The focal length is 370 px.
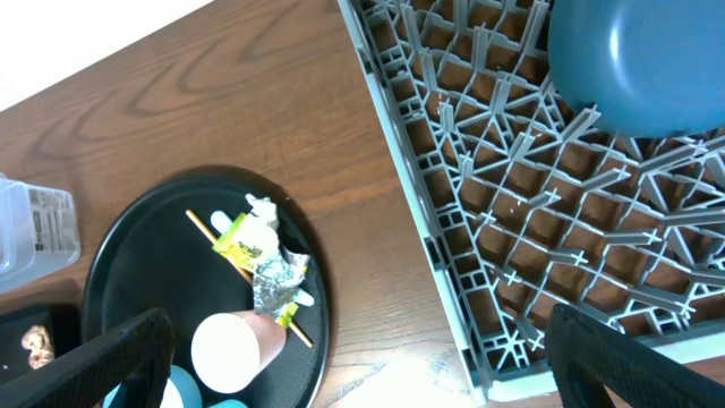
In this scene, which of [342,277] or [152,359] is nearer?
[152,359]

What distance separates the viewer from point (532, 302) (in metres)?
0.358

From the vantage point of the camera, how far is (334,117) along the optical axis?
1.493 feet

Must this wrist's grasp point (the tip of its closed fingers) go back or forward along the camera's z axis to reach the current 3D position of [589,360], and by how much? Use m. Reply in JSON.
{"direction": "back", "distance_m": 0.021}

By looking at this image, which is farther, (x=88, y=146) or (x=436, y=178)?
(x=88, y=146)

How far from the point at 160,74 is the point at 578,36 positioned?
53.0 centimetres

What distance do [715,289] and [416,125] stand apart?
12.28 inches

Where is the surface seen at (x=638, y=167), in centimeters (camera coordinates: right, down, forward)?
(26.3, -3.3, 34.2)

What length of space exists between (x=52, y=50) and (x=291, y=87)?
0.372 metres

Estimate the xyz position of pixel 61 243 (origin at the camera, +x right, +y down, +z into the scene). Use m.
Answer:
(-0.418, 0.057, 0.511)

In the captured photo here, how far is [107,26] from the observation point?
518 mm

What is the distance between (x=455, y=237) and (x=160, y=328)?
341 mm

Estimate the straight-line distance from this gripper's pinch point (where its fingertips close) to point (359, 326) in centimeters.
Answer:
34.2

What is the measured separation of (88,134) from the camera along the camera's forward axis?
560 mm

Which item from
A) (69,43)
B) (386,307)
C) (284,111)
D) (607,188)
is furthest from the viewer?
(69,43)

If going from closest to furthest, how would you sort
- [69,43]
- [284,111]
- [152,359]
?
[152,359] → [284,111] → [69,43]

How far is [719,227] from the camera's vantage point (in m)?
0.324

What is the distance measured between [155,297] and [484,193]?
1.447ft

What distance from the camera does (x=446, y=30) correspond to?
41.7cm

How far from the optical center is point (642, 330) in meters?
0.339

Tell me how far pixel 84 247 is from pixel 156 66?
0.289 m

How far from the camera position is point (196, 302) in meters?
0.474

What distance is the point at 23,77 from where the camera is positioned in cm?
56.7

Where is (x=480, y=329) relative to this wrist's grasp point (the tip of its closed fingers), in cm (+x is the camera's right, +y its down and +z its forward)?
(12.5, 9.5, 28.0)

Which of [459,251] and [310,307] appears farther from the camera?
[310,307]

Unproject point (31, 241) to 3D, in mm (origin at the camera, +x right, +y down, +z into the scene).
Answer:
(-422, 51, 468)

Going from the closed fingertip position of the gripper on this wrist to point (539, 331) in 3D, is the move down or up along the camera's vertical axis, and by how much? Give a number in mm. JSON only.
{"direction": "down", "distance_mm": 92}
